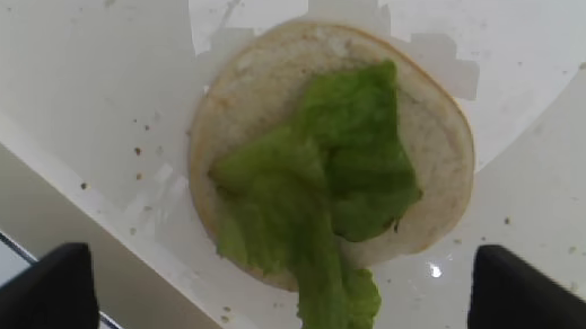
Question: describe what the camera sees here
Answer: A top-down view of a round bun half topped with green lettuce on a white surface scattered with crumbs, with dark gripper tips at the lower left and right edges.

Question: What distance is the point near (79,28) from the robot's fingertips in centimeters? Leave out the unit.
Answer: 11.1

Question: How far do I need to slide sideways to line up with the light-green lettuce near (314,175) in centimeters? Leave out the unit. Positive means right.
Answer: 0.9

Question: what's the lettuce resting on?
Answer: The lettuce is lying on top of a round piece of bread.

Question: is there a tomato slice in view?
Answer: No, no tomato in view.

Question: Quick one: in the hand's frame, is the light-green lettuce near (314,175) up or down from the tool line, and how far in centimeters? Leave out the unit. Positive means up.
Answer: 0.7

